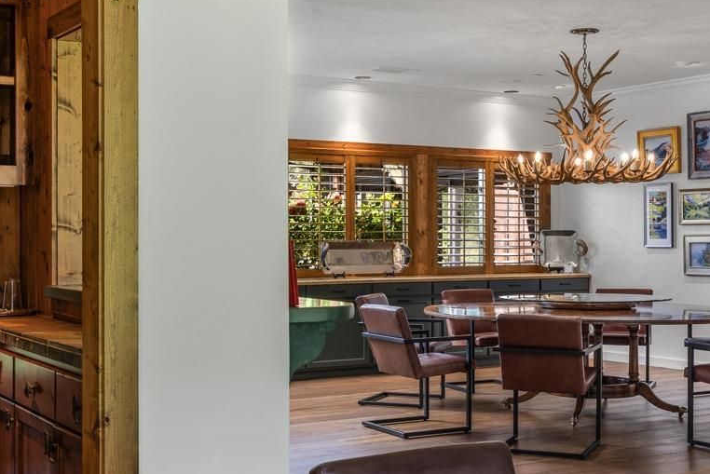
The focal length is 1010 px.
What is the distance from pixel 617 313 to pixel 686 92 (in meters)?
3.89

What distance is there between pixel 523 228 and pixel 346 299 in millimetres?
2702

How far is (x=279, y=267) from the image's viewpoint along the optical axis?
2.89 m

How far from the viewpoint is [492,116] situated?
1023 cm

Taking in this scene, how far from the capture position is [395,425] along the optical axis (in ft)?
21.4

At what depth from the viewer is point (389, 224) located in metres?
9.60

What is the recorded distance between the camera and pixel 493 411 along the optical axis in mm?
7159

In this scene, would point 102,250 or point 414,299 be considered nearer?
point 102,250

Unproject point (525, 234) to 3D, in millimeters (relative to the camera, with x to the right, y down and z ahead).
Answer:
(1781, -29, 10439)

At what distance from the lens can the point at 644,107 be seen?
9.75 meters

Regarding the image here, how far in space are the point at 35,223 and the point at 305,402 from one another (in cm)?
365

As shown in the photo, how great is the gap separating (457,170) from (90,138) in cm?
756

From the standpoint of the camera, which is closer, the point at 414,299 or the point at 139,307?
the point at 139,307

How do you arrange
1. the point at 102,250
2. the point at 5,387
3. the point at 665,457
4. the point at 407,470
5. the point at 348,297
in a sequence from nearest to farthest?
1. the point at 407,470
2. the point at 102,250
3. the point at 5,387
4. the point at 665,457
5. the point at 348,297

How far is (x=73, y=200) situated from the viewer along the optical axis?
13.1 ft

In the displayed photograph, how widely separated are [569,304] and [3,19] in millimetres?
3868

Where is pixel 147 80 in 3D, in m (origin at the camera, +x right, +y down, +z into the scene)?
(-0.55, -0.41, 2.69)

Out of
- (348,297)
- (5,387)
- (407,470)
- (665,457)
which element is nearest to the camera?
(407,470)

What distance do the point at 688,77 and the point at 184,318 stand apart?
7.50 m

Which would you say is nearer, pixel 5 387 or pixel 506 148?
pixel 5 387

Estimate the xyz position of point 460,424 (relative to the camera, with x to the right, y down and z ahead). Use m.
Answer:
(0.69, 1.23, 6.60)

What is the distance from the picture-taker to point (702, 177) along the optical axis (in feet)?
29.9

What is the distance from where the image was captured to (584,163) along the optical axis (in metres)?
6.42
